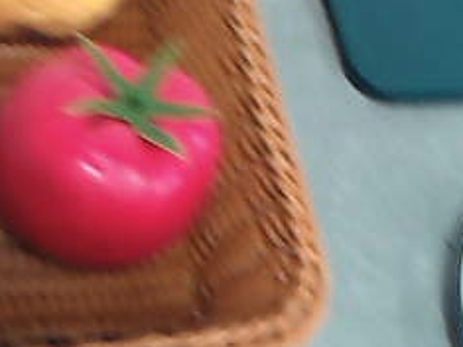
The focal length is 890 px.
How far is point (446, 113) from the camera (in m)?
0.47
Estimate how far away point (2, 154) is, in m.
0.30
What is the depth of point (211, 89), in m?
0.37
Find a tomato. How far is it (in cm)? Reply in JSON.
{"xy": [103, 150], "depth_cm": 29.5}
